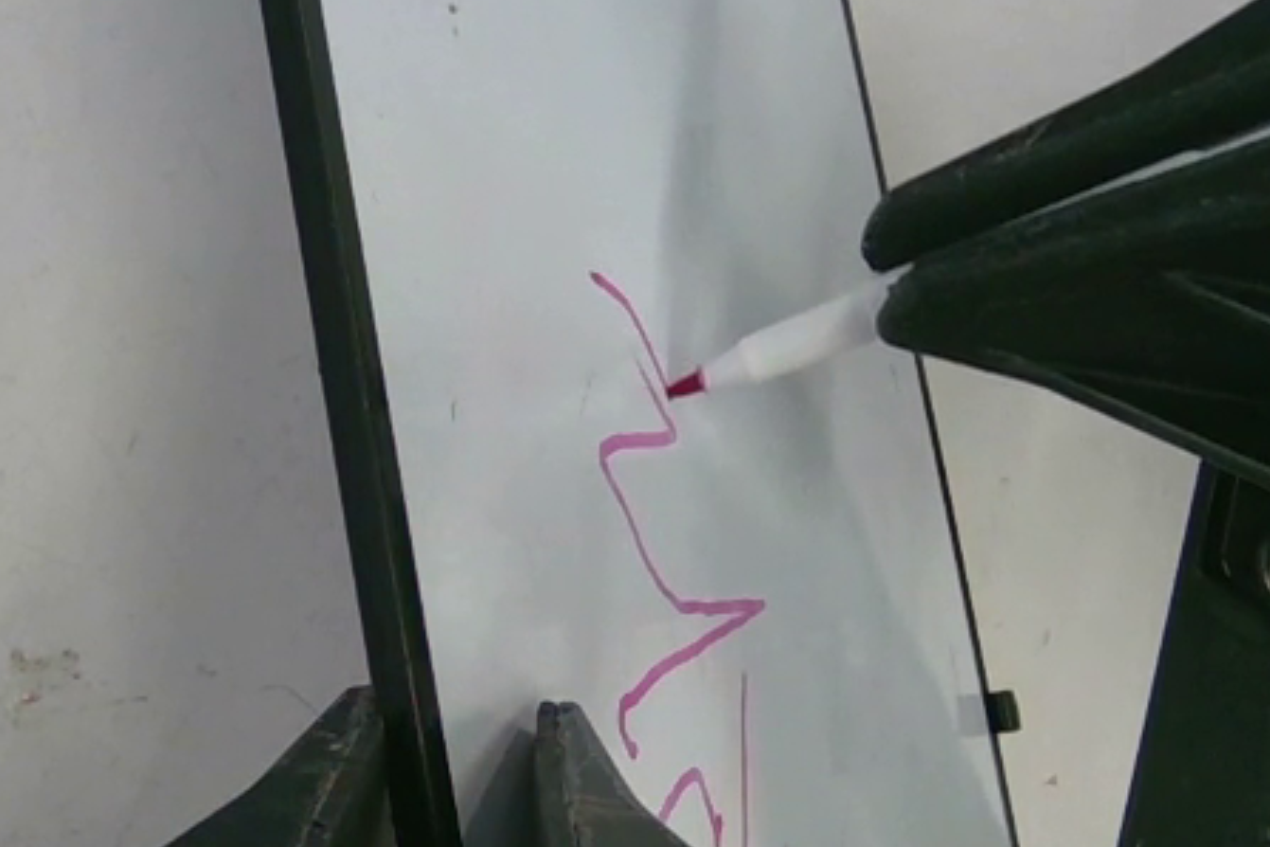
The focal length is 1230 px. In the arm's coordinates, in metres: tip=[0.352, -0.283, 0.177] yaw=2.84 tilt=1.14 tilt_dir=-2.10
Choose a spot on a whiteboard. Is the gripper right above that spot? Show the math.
Whiteboard: pixel (691, 575)
Spot straight below the gripper: (462, 723)
Error right in the picture ~ 0.053 m
Error up in the picture ~ 0.029 m
Picture right, in the arm's axes = (cos(yaw), sin(yaw)) = (cos(2.84), sin(2.84)) = (-0.955, 0.297)
Picture up, in the arm's axes = (-sin(yaw), cos(yaw)) = (-0.297, -0.955)
Move = error right * picture right + error up * picture up = 0.053 * (-0.955, 0.297) + 0.029 * (-0.297, -0.955) = (-0.059, -0.012) m
Target = tip + move = (0.352, -0.283) + (-0.059, -0.012) = (0.293, -0.295) m
Distance to move = sqrt((-0.059)**2 + (-0.012)**2) = 0.060 m
Lined up (within 0.02 m)? 0.060 >= 0.02, so no
